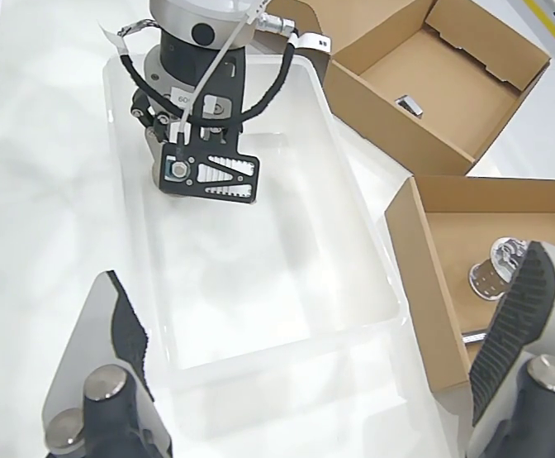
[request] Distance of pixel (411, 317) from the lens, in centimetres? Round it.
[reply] about 38 cm
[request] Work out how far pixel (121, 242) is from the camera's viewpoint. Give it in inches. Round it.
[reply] about 15 in
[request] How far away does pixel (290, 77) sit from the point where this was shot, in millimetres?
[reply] about 431 mm
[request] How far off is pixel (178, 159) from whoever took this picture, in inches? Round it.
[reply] about 11 in
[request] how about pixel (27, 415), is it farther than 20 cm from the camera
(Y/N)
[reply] Y
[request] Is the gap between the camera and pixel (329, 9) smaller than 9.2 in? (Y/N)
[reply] N
